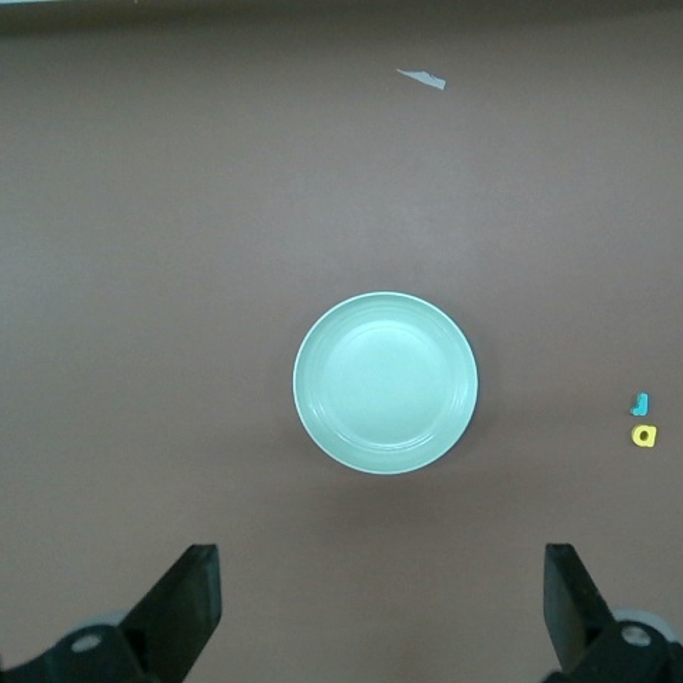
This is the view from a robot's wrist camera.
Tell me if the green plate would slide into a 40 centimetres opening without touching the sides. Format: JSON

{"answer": true}

